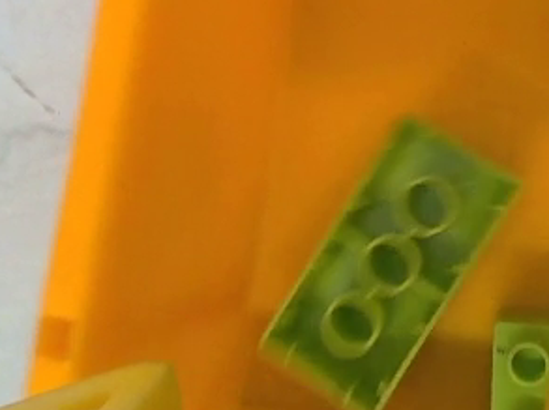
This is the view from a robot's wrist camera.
Could you tell me the width of the lime green brick at [371, 292] in millimeters? Format: JSON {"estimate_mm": 31}
Length of the lime green brick at [371, 292] (longest side) in millimeters? Format: JSON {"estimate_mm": 64}
